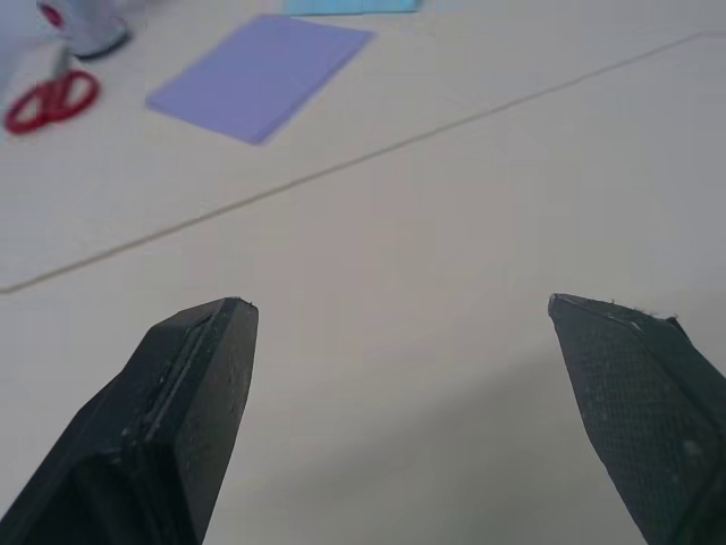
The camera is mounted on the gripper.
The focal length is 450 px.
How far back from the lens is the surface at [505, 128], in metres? Around 0.257 m
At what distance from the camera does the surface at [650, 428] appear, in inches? Around 2.6 in
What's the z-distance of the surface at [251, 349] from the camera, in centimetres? Around 9.7 cm
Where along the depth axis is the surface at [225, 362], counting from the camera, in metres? Around 0.076 m
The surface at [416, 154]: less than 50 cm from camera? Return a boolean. True
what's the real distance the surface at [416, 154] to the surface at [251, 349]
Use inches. Around 7.5 in
